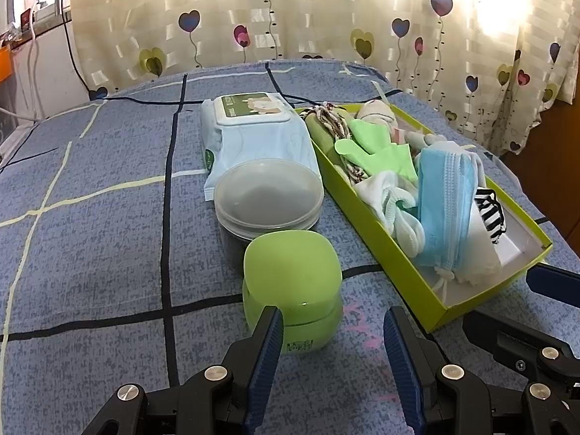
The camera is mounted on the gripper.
- the green lid near x=292, y=268 span across: 0.047 meters
- d(the wipes pack near x=246, y=126, the green lid near x=292, y=268): 0.141 meters
- the wipes pack near x=246, y=126 camera range: 0.226 meters
